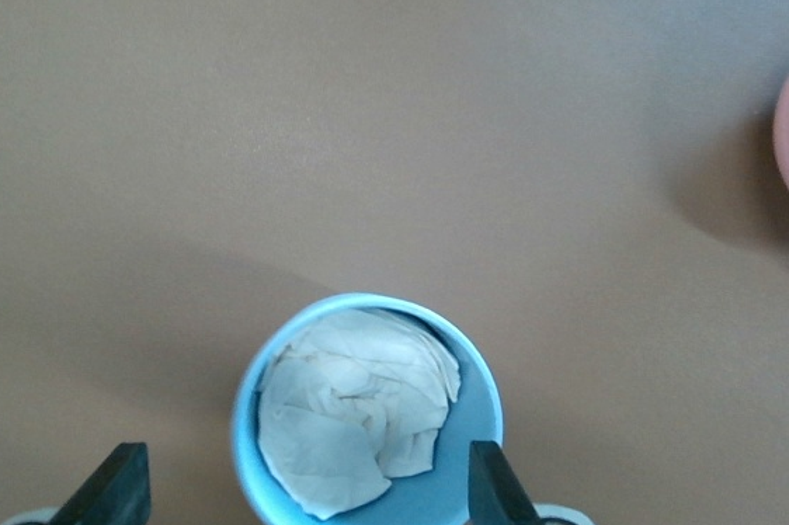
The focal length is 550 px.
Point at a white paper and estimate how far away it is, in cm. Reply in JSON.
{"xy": [360, 389], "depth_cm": 19.3}
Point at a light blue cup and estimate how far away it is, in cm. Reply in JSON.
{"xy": [421, 508], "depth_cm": 18.0}
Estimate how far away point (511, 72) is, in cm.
26.2
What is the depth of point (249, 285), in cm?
25.7
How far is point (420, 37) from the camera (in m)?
0.260
